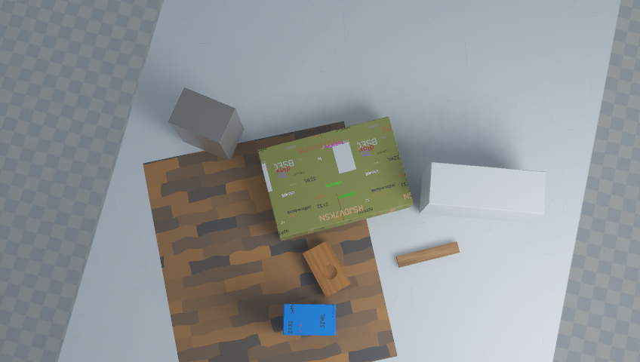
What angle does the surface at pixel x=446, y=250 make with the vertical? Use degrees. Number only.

90

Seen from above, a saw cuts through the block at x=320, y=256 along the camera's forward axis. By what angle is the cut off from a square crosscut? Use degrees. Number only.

62

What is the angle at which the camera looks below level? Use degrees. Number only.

80

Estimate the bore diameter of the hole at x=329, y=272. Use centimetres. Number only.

2.1

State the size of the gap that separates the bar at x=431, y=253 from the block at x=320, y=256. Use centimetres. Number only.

7.6

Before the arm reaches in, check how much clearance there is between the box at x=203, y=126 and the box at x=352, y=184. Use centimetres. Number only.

3.9

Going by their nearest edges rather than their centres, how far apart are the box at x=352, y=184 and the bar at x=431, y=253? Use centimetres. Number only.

6.6

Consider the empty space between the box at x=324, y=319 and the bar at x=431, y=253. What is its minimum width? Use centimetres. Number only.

11.1

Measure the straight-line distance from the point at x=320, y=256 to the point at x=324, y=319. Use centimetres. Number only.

11.8

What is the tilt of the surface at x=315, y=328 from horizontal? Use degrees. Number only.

0

